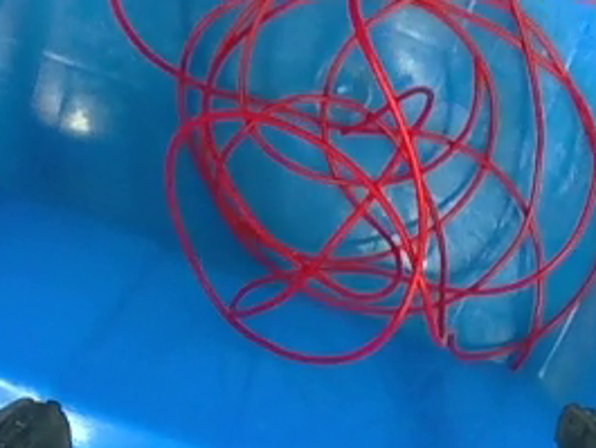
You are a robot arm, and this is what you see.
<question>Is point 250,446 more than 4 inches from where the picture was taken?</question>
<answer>Yes.</answer>
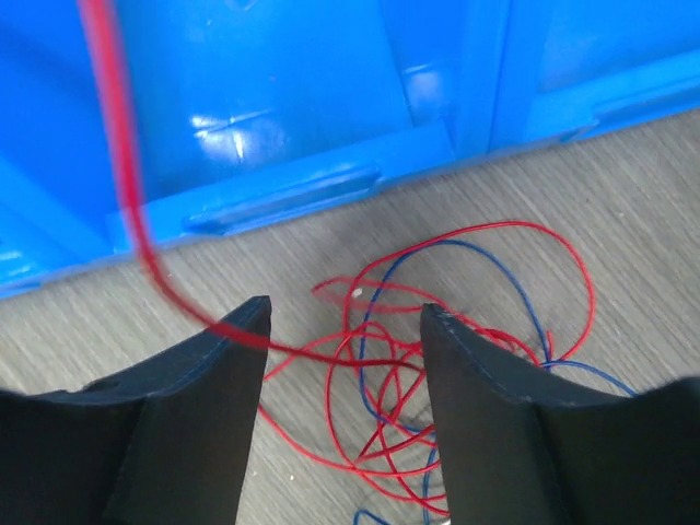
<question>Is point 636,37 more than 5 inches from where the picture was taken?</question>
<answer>Yes.</answer>
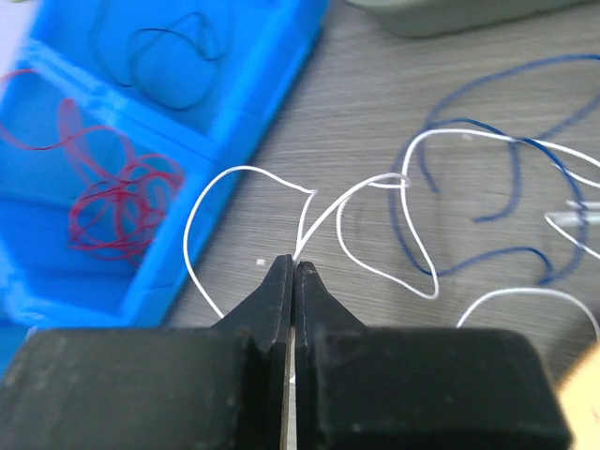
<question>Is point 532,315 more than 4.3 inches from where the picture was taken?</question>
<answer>Yes.</answer>
